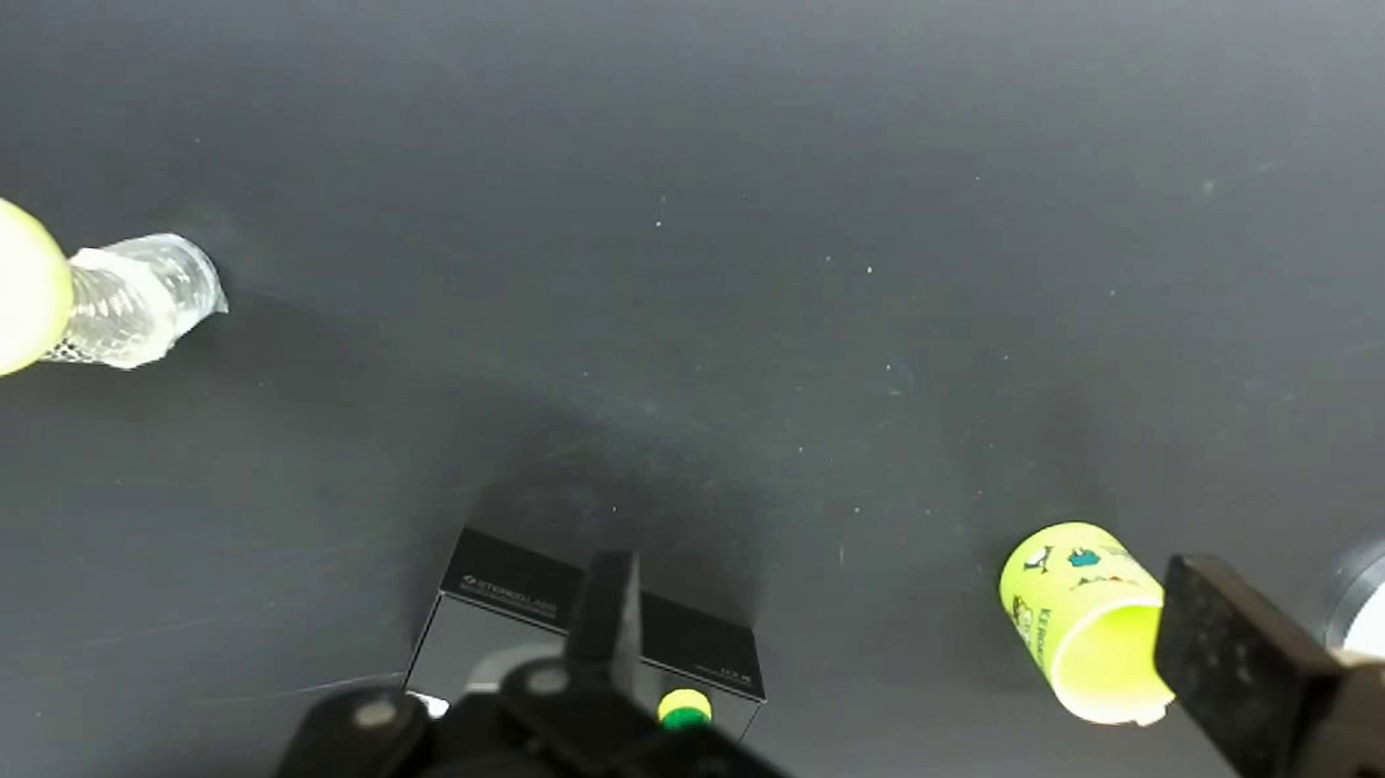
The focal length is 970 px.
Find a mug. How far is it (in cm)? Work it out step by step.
Position in the image: (1081, 621)
Endpoints: (1042, 529), (1155, 722)
Apparent size = √((1155 − 1042)² + (722 − 529)²) = 224 px
Physical size ≈ 13.2 cm
Depth = focal length × physical size ÷ apparent size = 970 × 13.2 ÷ 224 = 57.2 cm
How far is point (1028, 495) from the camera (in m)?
0.615
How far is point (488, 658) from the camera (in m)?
0.545
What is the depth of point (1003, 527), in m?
0.624
